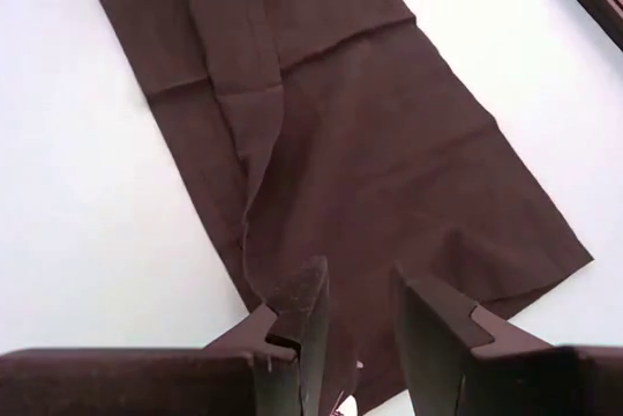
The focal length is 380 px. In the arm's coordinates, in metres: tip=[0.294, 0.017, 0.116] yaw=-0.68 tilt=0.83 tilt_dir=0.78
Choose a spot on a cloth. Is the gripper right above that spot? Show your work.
Cloth: at (347, 161)
Spot straight below the gripper: (317, 332)
Gap right in the image ~ 0.019 m
Gap up in the image ~ 0.113 m
Image right, in the arm's axes = (cos(yaw), sin(yaw)) = (cos(-0.68), sin(-0.68)) = (0.778, -0.629)
Image up, in the arm's axes = (-sin(yaw), cos(yaw)) = (0.629, 0.778)
Move = gap right * image right + gap up * image up = 0.019 * (0.778, -0.629) + 0.113 * (0.629, 0.778) = (0.086, 0.076) m
New position = tip + move = (0.294, 0.017) + (0.086, 0.076) = (0.380, 0.093) m
Length of the move = sqrt(0.086**2 + 0.076**2) = 0.115 m
Lined up (within 0.02 m)? 0.115 >= 0.02, so no
